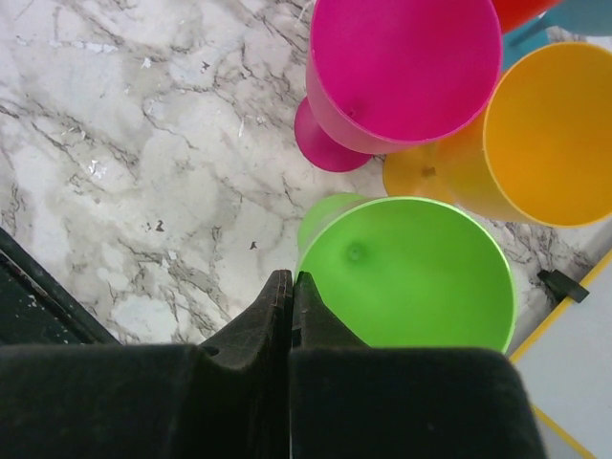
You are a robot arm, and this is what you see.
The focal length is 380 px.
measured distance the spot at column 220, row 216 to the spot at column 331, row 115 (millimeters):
176
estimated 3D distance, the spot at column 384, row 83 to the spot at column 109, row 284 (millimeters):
266
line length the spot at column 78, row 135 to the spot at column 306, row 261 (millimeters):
259
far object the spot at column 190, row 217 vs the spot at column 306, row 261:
spot at column 190, row 217
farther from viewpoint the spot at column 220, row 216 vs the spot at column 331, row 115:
spot at column 220, row 216
